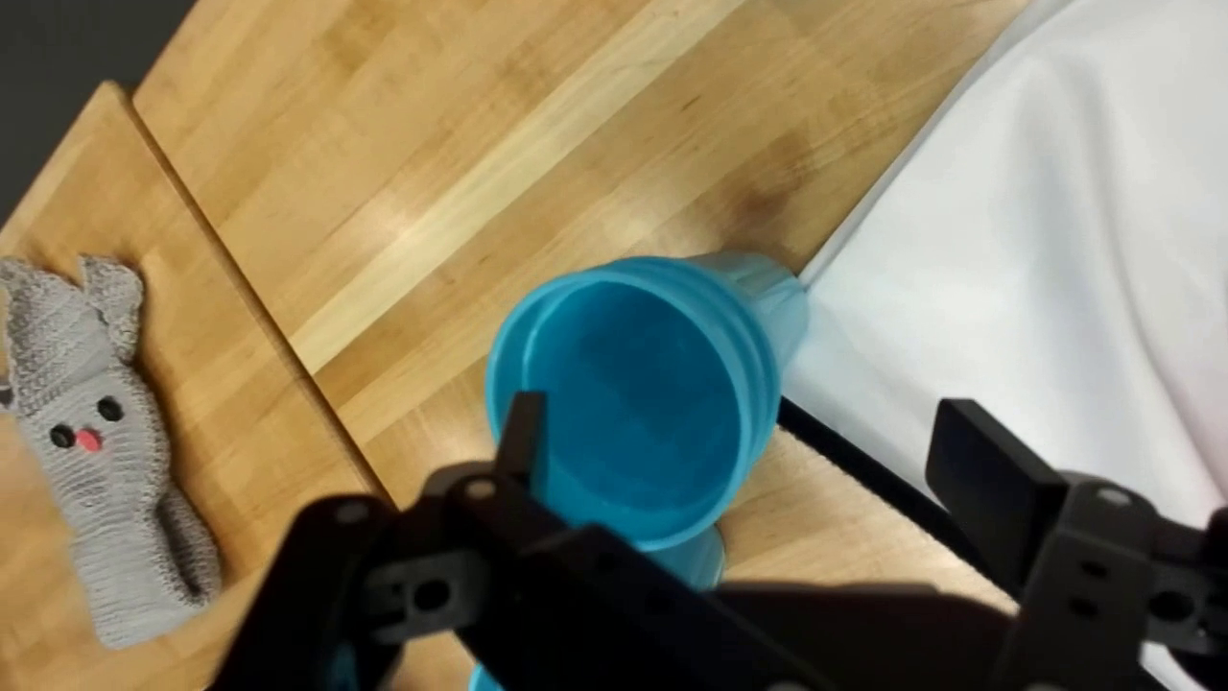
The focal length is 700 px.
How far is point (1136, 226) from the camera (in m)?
0.25
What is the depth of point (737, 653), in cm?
7.2
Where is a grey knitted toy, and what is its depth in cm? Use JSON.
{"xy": [97, 481], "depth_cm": 48.1}
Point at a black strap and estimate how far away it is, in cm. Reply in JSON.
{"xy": [863, 467], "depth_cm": 29.8}
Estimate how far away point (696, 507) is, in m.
0.19
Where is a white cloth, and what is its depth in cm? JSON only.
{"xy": [1074, 240], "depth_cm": 25.6}
